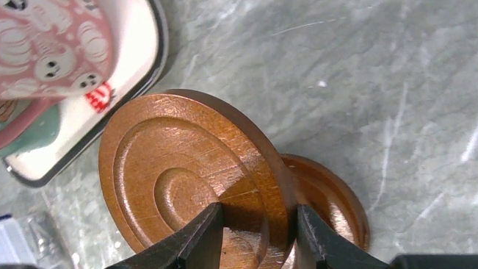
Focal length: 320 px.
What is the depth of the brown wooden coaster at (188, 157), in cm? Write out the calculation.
True size ~ 10.5 cm
Edges: (103, 132), (292, 241)
Size in the image = sqrt((292 - 103)**2 + (241 - 132)**2) = 218 px
Distance = focal length * true size / size in the image = 320 * 10.5 / 218 = 15.4 cm
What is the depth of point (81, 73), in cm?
24.2
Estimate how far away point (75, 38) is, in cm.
22.7
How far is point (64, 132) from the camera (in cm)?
31.2
